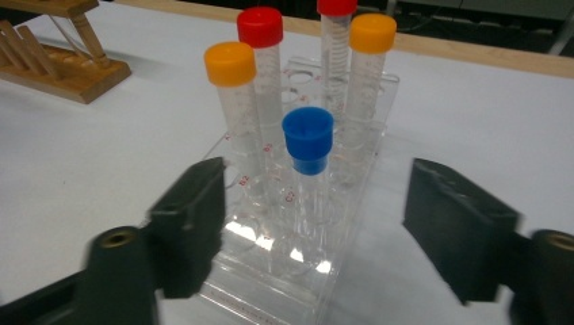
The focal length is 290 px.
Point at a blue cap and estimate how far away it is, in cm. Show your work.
Location: (307, 122)
Opposite edges: (307, 107), (307, 174)
Span in the image = 174 - 107 = 67 px
Real span ≈ 2.2 cm
Distance = focal length · real span / span in the image = 290 · 2.2 / 67 = 9.5 cm
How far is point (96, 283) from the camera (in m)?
0.05
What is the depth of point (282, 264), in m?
0.18
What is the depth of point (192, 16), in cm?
47.0
